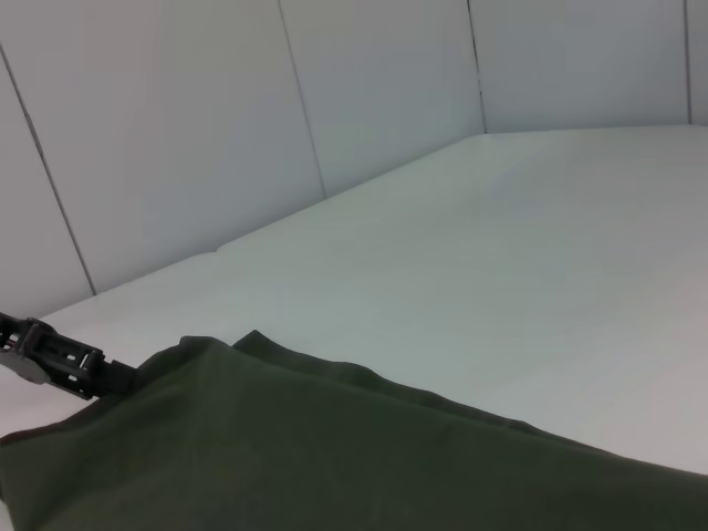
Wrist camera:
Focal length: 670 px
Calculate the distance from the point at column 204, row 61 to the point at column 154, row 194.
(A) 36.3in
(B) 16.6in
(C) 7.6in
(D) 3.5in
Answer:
(C) 7.6in
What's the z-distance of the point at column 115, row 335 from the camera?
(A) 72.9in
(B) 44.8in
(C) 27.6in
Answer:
(C) 27.6in
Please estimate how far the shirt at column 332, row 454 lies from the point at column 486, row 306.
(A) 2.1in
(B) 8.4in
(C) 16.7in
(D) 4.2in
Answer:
(B) 8.4in
